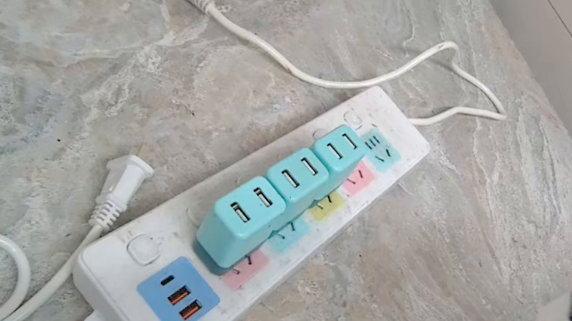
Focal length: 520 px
(1) Find the real distance, not the image one, between the teal plug at (339, 150) and the light blue socket block at (245, 215).
Solution: 0.086 m.
(2) Determine whether the light blue socket block at (245, 215) is narrower than 0.046 m. Reply YES or NO.
Solution: YES.
(3) What size is the light blue socket block at (245, 215) along its longest edge?
Solution: 0.051 m.
(4) For the teal plug at (339, 150) and the white power strip at (152, 241), whose distance to the camera is larger?
Solution: The teal plug.
